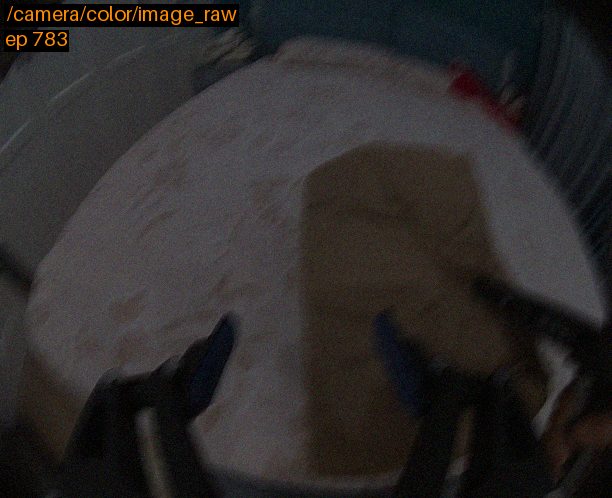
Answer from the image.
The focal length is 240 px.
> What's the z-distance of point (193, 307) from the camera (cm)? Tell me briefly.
In camera coordinates, point (193, 307) has a depth of 28.0 cm.
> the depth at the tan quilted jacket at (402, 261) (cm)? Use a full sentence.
From the viewpoint of this photo, the tan quilted jacket at (402, 261) is 17.6 cm away.
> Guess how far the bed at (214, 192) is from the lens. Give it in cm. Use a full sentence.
The bed at (214, 192) has a depth from the camera of 40.3 cm.
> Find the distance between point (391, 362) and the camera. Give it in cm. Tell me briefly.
Point (391, 362) is at a depth of 9.1 cm.
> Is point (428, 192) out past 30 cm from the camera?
no
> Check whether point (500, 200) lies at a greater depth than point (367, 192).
yes
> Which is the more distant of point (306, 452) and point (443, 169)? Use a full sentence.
Checking point (306, 452) against point (443, 169), the farther from the camera turns out to be point (306, 452).
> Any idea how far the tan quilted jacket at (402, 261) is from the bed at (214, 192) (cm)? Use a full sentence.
A string stretched from the tan quilted jacket at (402, 261) to the bed at (214, 192) would measure 35.6 cm.
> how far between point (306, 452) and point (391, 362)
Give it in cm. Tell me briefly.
The straight-line distance between point (306, 452) and point (391, 362) is 20.2 cm.
